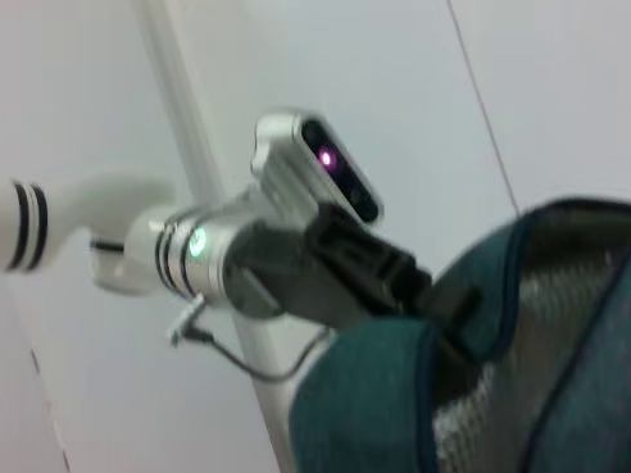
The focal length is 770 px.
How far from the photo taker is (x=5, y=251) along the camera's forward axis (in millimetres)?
526

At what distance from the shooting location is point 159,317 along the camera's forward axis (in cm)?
148.9

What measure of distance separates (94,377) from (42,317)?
14.9cm

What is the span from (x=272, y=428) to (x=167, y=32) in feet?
2.518

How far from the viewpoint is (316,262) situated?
36.3 cm

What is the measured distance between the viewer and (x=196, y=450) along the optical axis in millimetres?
1499

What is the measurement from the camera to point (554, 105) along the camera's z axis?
681 mm

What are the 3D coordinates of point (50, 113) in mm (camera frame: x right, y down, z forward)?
(-494, -230, 1450)

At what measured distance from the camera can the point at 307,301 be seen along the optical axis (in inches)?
15.62

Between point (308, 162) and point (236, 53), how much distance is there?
2.377 ft

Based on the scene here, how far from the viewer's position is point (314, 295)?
1.260ft

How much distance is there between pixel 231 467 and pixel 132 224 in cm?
107.9

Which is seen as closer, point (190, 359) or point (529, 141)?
point (529, 141)

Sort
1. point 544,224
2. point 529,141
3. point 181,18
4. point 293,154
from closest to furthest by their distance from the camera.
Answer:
point 544,224 → point 293,154 → point 529,141 → point 181,18

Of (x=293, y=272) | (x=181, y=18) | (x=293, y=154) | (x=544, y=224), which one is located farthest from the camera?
(x=181, y=18)

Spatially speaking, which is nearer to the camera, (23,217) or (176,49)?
(23,217)

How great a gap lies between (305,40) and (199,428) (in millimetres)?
839

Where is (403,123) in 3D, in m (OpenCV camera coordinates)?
(0.096, -0.124, 0.857)

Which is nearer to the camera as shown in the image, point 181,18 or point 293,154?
point 293,154

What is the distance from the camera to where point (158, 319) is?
1.489 m

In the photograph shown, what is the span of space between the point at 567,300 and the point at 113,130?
126.5 cm

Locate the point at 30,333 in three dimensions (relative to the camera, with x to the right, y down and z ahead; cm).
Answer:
(-53.9, 18.4, 146.1)

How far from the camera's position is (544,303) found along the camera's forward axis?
1.033 feet
